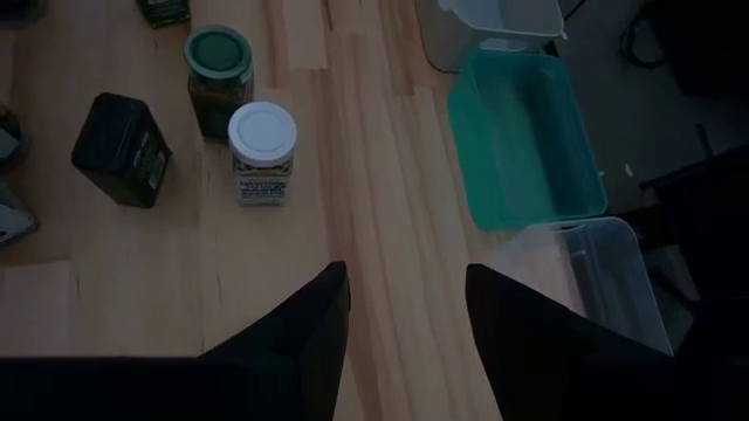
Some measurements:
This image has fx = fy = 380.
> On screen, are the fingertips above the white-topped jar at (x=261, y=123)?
no
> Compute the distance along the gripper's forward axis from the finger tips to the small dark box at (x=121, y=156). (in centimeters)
15.2 centimeters
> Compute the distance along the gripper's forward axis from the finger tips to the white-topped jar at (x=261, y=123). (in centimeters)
16.7 centimeters
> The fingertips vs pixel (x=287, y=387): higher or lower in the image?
higher
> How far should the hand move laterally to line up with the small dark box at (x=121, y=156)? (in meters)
0.180 meters left
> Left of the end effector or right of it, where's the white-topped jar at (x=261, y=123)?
left
